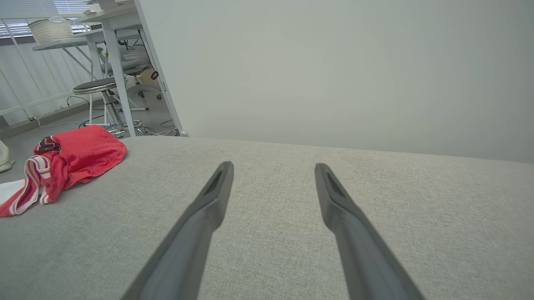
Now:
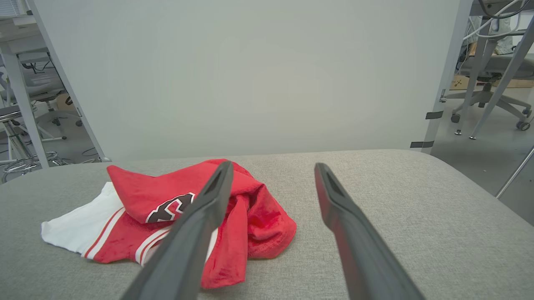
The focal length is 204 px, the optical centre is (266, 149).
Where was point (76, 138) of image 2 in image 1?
[156, 109]
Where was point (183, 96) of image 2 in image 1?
[262, 76]
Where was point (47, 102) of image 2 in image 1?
[135, 76]
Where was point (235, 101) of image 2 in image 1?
[318, 84]
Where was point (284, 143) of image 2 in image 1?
[368, 137]
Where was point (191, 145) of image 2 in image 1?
[263, 128]
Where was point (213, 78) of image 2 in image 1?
[297, 57]
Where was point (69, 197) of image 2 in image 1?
[157, 169]
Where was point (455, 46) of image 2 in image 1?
out of view
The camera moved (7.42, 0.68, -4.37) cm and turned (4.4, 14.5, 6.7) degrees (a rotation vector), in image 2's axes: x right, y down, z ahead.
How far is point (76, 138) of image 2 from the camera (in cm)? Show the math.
In image 1: (156, 109)
Lens distortion: too large to triangulate
Depth ≈ 192.8 cm
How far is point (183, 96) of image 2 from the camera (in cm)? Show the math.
In image 1: (262, 76)
Lens distortion: small
With the camera's turn undone = (262, 76) rotated by (-4.4, -14.5, -6.7) degrees = (202, 95)
Disparity in x = 202 − 183 = 19 px
Pixels from centre = 202 − 266 = -64 px
Depth = (focal length × move right − pixels from centre × move ahead) / disparity = (204 × 7.42 − (-64) × (-4.37)) / 19 = (1513.68 − 279.68) / 19 = 1234 / 19 = 64.9 cm
